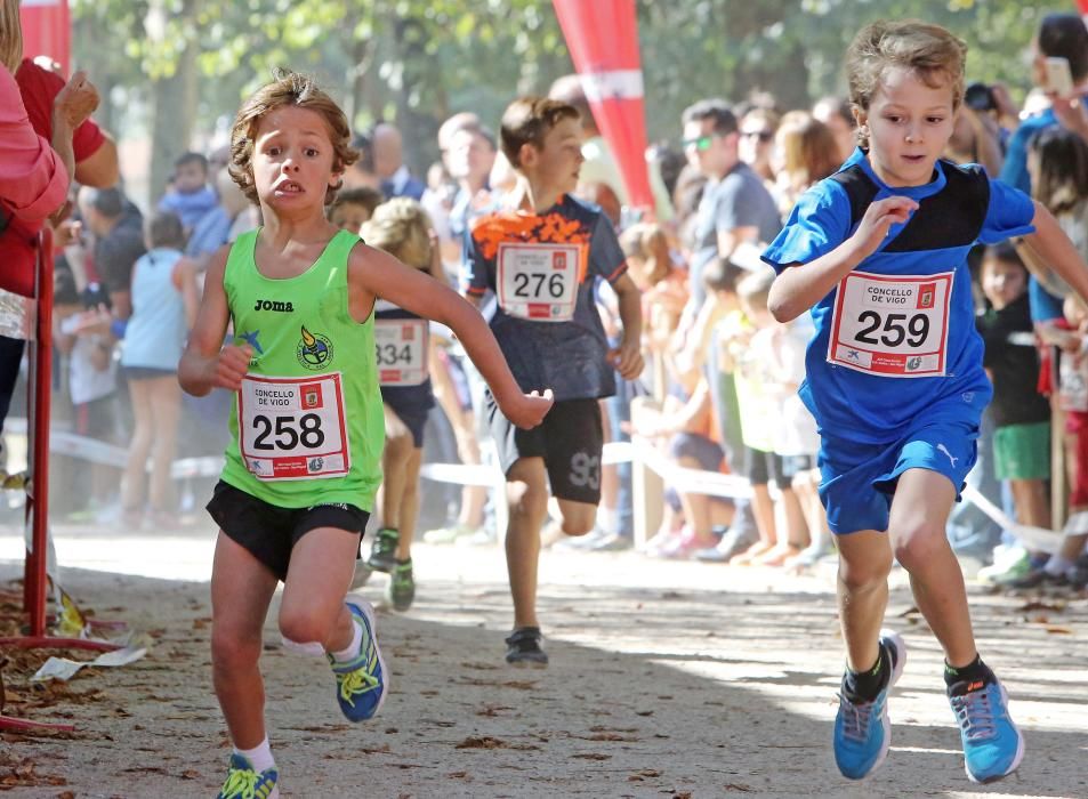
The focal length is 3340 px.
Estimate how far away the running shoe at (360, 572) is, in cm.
1585.4
